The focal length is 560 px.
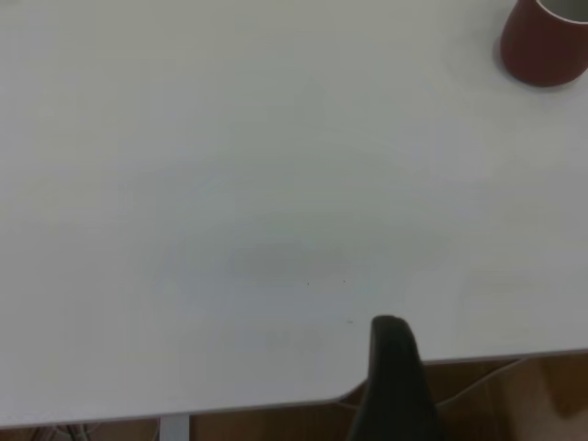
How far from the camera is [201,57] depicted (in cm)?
57.4

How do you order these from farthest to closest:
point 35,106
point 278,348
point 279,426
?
point 279,426
point 35,106
point 278,348

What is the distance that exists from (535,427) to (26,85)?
1.13 m

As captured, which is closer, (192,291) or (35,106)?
(192,291)

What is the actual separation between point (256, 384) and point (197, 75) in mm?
308

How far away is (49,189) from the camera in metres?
0.52

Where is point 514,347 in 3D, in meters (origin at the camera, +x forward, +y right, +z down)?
(0.456, 0.172, 0.097)

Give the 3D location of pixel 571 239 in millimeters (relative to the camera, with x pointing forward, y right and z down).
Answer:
(492, 234, 10)

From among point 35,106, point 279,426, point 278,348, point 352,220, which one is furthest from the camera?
point 279,426

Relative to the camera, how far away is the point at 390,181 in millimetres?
516

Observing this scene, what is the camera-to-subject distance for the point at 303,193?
0.51 m

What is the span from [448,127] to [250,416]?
80.3 cm

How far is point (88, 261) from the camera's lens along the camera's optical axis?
1.602ft

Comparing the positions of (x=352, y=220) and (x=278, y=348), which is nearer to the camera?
(x=278, y=348)

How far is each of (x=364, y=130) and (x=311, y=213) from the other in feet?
0.33

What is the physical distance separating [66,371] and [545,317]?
15.29 inches

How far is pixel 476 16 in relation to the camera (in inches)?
23.26

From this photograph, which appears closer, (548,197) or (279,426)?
(548,197)

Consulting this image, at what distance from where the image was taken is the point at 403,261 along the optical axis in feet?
1.59

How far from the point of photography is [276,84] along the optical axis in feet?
1.84

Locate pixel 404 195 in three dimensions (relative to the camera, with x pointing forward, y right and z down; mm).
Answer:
(510, 95, -29)

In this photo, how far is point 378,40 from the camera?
580 mm

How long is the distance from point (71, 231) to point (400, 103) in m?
0.33
